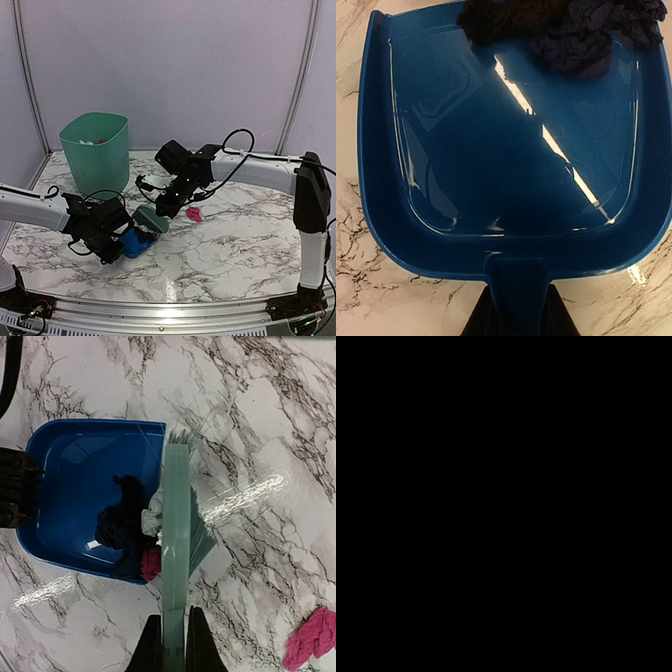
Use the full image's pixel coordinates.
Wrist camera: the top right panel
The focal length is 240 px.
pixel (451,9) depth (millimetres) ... 87
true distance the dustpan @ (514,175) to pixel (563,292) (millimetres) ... 65
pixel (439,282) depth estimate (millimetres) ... 108
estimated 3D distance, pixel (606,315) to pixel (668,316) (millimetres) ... 49
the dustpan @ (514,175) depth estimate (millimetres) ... 93
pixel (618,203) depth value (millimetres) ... 90
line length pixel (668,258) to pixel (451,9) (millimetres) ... 163
